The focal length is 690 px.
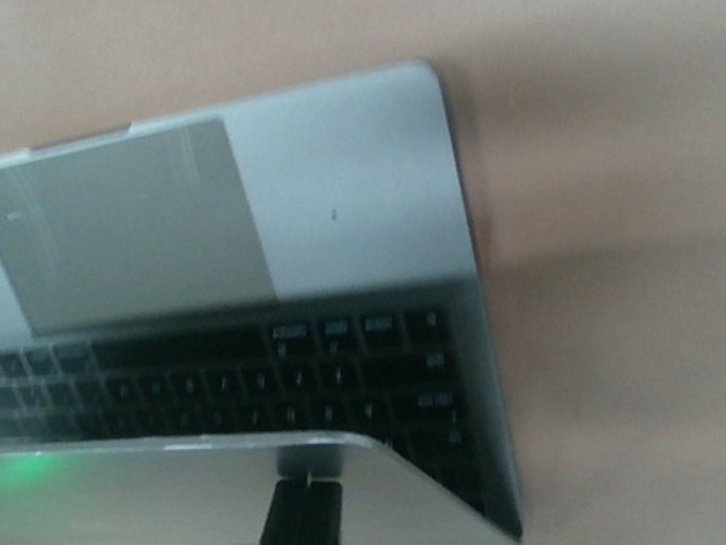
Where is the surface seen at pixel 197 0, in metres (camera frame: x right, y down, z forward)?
(-0.062, -0.102, 0.256)

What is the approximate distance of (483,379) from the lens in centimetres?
27.8

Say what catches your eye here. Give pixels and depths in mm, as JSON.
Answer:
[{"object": "keyboard", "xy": [229, 379], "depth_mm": 312}]

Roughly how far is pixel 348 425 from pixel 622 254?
136mm

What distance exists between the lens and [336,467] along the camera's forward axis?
15.3cm

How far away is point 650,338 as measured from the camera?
0.854ft

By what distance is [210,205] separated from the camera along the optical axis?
0.28m

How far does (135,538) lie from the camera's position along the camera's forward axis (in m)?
0.25

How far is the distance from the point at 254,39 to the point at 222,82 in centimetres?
2.1

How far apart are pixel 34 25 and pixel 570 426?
0.901 ft

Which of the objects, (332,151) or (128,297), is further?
(128,297)

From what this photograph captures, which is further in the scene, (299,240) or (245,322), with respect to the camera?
(245,322)

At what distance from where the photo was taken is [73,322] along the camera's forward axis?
12.81 inches

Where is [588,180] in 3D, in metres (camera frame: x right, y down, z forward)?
(0.080, -0.033, 0.244)

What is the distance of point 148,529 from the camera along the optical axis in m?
0.23

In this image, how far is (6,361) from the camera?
349 millimetres

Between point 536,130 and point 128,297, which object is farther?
point 128,297

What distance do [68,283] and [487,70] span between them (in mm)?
210
